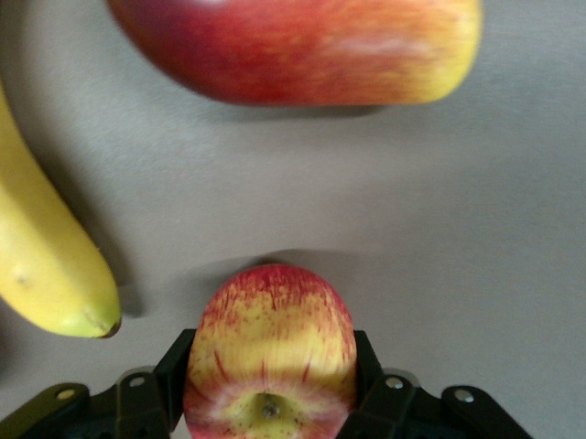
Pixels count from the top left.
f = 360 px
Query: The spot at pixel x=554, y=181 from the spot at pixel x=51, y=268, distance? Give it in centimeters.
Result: 22.0
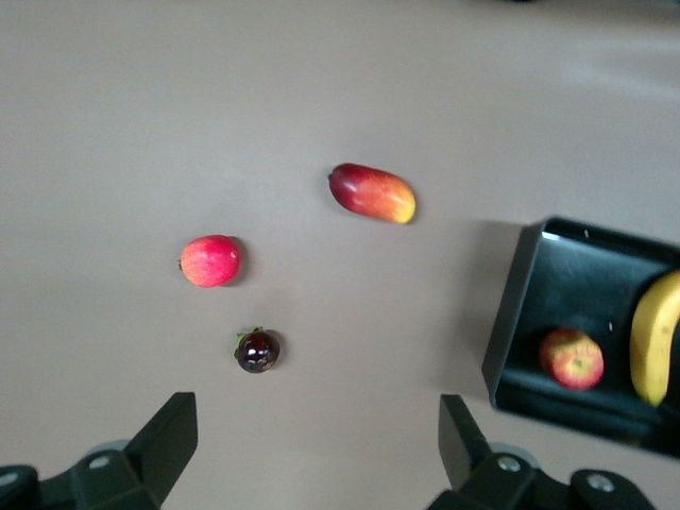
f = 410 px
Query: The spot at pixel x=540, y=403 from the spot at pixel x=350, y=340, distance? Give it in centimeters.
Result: 28.4
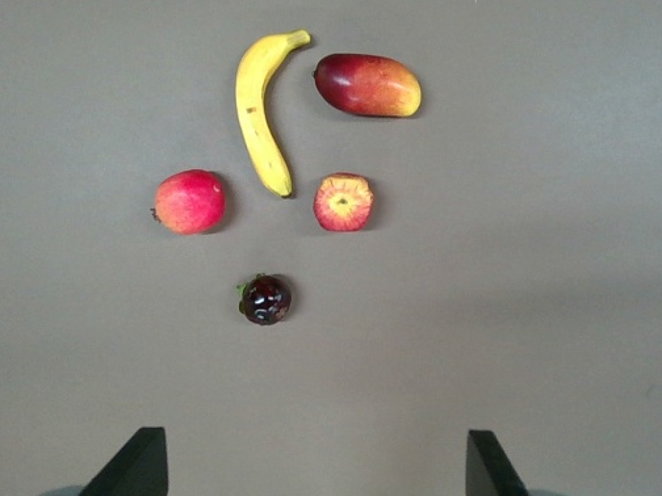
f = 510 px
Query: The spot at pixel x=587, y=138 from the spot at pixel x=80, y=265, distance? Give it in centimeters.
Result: 65.1
